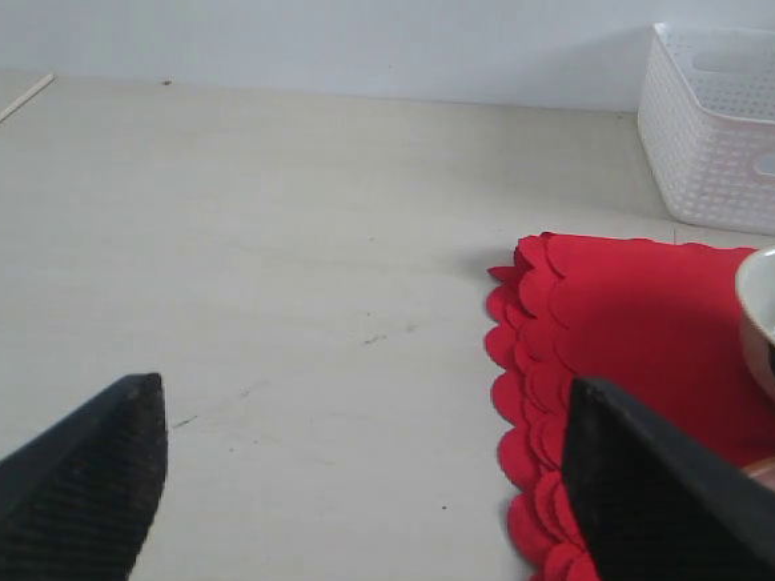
Compared with the spot now at the image centre, does the bowl at (765, 273) slip out of the picture later or earlier when the camera turns left? Answer: Earlier
Cutting the print down the middle and keeping only the left piece, would you still have most of the red cloth at (641, 313)? Answer: No
